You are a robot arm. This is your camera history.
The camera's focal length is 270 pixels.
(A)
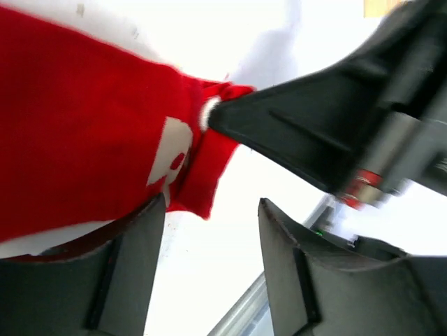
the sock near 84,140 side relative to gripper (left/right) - Left.
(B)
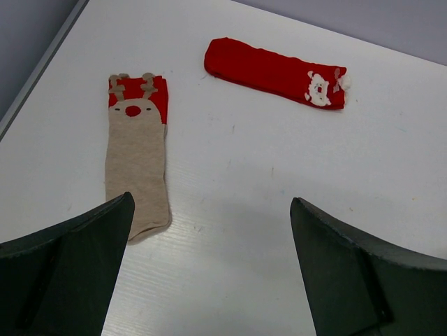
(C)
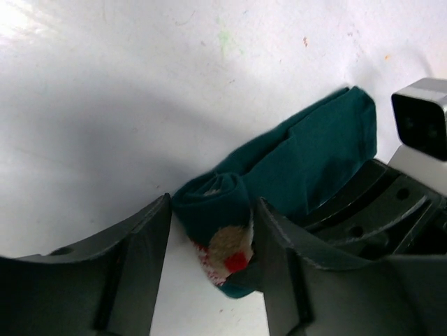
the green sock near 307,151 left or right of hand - Right.
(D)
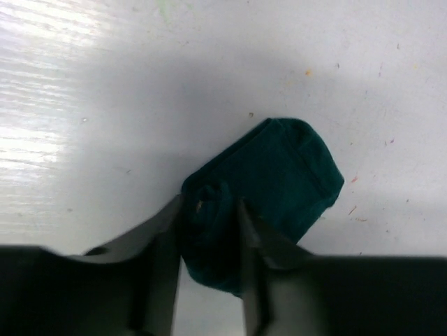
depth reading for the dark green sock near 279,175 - 172 millimetres.
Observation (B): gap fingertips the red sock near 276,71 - 364 millimetres.
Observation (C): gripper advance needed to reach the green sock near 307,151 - 59 millimetres.
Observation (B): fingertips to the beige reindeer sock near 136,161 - 244 millimetres.
